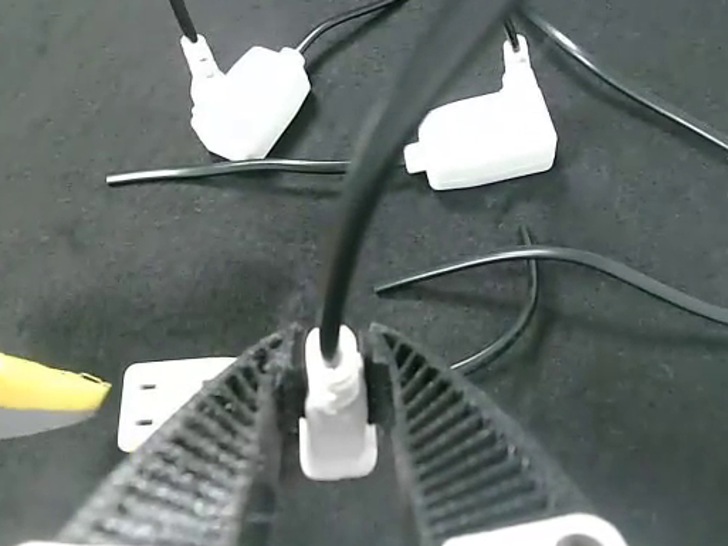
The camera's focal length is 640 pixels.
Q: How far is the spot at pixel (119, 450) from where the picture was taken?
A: It's roughly 23.1 centimetres from the lens.
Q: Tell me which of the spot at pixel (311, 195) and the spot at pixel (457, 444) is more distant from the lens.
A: Probably the spot at pixel (311, 195).
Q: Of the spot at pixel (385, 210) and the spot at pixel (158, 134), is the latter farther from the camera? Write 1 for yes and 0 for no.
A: 1
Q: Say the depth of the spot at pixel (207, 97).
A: I'd say 25.7 centimetres.
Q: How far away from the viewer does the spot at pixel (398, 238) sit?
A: About 24.7 centimetres from the camera.
